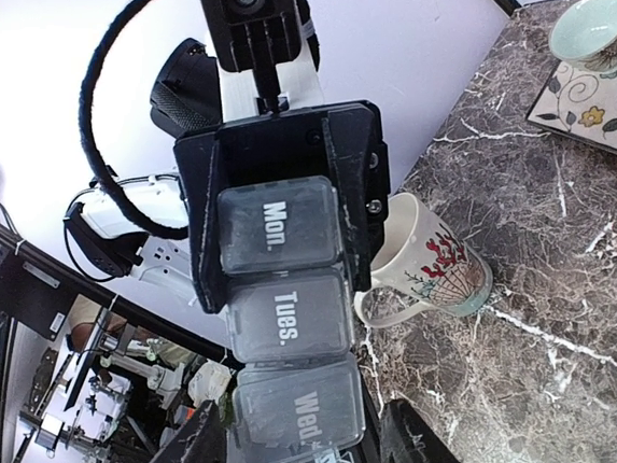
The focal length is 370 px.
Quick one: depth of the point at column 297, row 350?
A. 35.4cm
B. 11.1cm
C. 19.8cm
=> B. 11.1cm
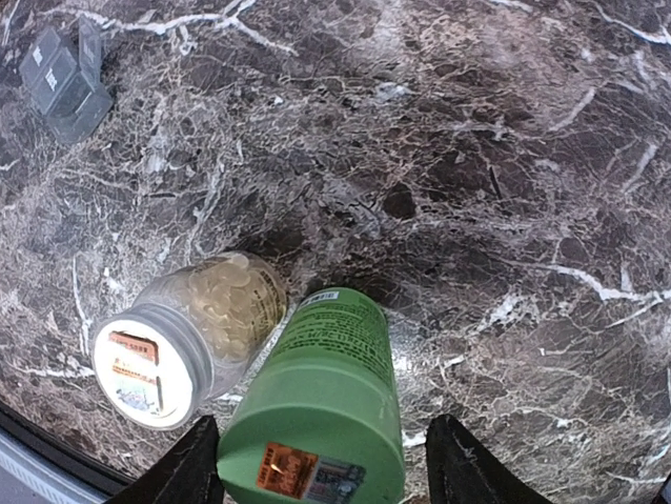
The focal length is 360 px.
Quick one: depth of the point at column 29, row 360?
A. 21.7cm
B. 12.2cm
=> A. 21.7cm
